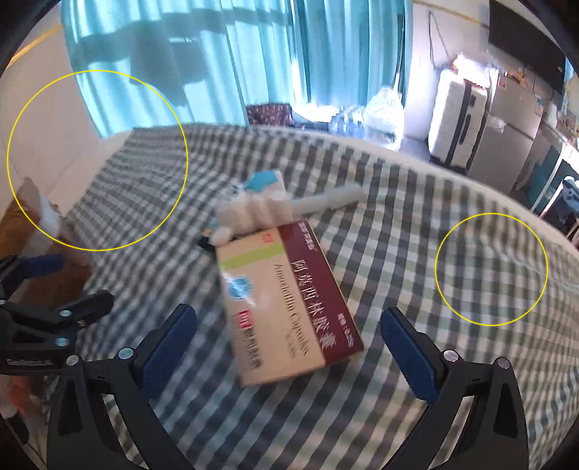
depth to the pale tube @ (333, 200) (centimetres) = 20.8
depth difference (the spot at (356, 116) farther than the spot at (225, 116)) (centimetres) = 16.8
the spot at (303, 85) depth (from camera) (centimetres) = 159.9
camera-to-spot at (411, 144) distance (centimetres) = 136.2
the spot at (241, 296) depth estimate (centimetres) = 13.4
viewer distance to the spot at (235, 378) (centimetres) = 13.6
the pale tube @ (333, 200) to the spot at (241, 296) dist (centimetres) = 12.6
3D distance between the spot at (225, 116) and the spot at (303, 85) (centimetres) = 96.0
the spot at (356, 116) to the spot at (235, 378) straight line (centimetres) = 153.1
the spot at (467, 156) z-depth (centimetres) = 101.3
